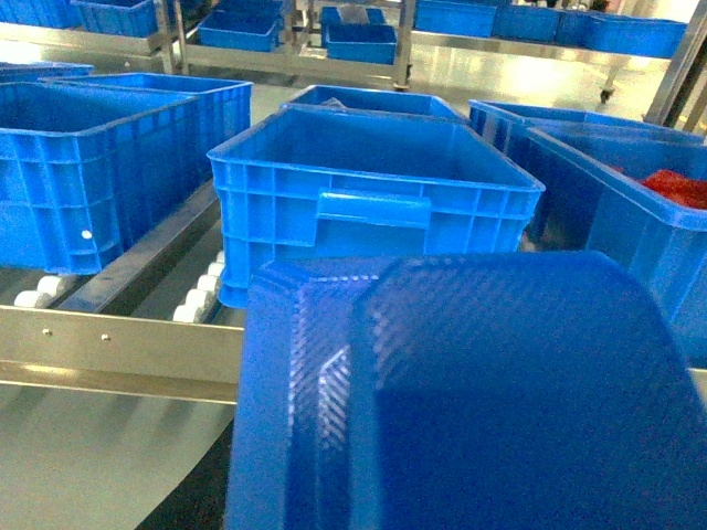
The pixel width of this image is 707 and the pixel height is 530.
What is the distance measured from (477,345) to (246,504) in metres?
0.04

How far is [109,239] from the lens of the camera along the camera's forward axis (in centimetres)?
52.6

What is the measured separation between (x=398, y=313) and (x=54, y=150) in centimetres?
50.7

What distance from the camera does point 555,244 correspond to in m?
0.64

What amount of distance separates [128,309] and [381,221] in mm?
294

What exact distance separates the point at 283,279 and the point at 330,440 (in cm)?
4.0

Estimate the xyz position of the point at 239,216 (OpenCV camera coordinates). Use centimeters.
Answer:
(-11.9, -5.7, 42.9)

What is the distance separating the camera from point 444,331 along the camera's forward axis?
0.07 m

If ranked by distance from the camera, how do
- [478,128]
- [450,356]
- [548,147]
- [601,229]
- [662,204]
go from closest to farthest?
[450,356] < [662,204] < [601,229] < [548,147] < [478,128]

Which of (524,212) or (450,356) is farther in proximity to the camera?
(524,212)

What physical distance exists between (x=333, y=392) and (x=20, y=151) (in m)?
0.52

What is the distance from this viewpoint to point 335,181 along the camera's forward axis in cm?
40.5

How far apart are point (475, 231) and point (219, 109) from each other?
73.9cm

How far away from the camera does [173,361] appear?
442mm

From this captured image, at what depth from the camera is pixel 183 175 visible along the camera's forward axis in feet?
2.47

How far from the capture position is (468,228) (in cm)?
42.3

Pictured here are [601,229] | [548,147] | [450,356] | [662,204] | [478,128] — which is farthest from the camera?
[478,128]

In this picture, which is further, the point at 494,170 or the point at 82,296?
the point at 494,170

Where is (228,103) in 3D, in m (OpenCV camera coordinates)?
(-0.304, -0.389, 0.998)

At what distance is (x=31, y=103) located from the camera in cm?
79.2

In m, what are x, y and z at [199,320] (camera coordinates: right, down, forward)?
(-0.179, 0.049, 0.487)

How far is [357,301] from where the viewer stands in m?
0.07

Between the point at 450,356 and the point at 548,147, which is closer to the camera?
the point at 450,356
